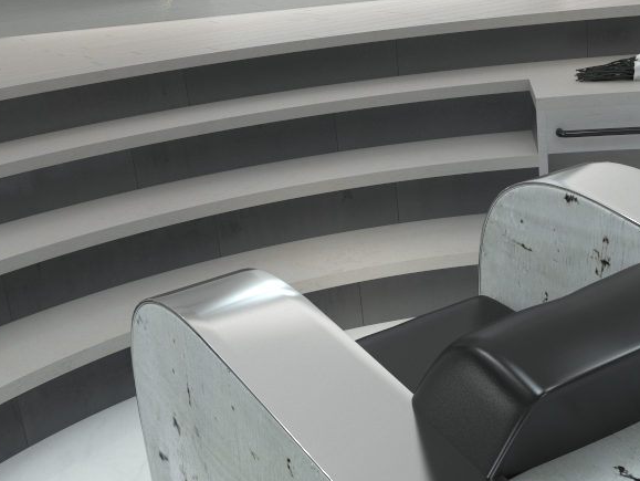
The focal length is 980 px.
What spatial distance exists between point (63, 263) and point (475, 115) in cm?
146

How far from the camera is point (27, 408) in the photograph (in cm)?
230

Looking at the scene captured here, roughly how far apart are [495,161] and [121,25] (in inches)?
107

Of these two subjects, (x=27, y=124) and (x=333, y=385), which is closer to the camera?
(x=333, y=385)

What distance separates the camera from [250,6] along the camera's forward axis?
17.6 feet

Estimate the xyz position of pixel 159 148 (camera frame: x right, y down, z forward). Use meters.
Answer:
(-0.51, -0.29, 3.14)

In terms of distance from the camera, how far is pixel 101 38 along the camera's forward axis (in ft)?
14.8

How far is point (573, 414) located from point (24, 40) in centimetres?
445

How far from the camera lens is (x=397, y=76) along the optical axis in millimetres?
3601

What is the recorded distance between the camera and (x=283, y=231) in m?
2.99

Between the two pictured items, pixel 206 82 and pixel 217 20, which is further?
pixel 217 20

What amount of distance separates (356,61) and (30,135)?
3.87ft

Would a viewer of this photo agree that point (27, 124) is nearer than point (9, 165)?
No

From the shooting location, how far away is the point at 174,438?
1.35 m

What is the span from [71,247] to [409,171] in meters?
1.03

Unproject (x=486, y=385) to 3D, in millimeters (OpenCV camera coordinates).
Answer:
(158, 137, 921)

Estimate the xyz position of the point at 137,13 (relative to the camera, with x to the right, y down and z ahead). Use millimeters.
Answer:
(-1067, -1327, 5770)

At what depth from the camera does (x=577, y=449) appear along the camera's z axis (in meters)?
1.01

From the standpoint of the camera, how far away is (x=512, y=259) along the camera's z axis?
1681mm

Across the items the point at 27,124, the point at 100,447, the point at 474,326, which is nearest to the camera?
the point at 474,326

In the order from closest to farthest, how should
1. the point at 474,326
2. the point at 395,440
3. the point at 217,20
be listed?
1. the point at 395,440
2. the point at 474,326
3. the point at 217,20

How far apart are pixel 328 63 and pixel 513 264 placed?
2037 millimetres

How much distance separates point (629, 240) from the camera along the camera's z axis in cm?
144
